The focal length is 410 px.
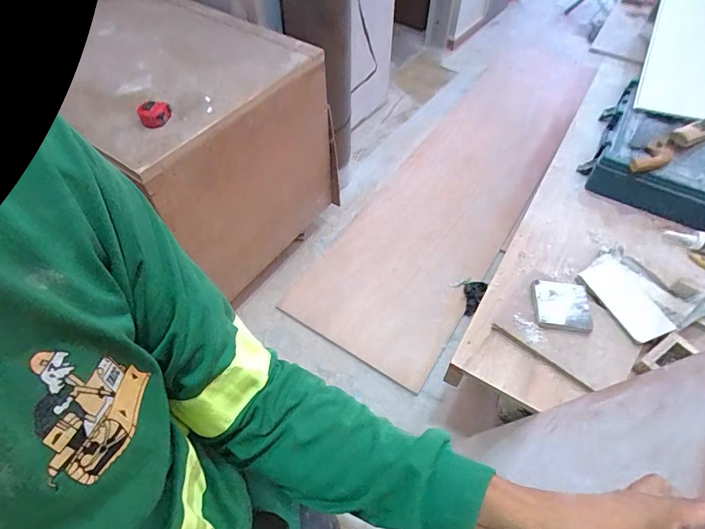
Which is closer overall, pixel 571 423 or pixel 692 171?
pixel 571 423

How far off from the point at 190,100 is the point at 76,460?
1034 millimetres

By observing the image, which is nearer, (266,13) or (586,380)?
(586,380)

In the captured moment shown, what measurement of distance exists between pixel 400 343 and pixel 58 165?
52.41 inches

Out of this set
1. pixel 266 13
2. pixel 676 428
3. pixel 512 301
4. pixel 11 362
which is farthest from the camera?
pixel 266 13

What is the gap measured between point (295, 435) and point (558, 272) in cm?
88.1

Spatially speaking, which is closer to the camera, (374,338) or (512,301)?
(512,301)

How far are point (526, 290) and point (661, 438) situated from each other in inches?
20.36

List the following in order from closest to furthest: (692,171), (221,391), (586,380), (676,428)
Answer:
(221,391) < (676,428) < (586,380) < (692,171)

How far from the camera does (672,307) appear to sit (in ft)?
3.001

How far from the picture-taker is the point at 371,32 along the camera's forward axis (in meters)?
1.697

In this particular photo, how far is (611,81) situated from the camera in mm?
1632

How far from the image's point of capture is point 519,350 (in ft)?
2.909

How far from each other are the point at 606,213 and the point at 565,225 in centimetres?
16.0

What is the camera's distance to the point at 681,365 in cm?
50.6

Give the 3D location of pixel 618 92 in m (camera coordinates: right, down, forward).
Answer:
(1.019, -0.660, 1.564)

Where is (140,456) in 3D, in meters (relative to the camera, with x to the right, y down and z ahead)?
(-0.130, 0.118, 0.250)

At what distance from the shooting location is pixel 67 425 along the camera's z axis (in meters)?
0.208

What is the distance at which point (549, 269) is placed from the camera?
1013 millimetres

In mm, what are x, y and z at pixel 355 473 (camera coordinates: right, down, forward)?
(3, 172, 336)

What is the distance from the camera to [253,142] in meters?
1.059

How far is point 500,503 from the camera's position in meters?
0.299

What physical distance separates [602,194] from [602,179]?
0.169 feet
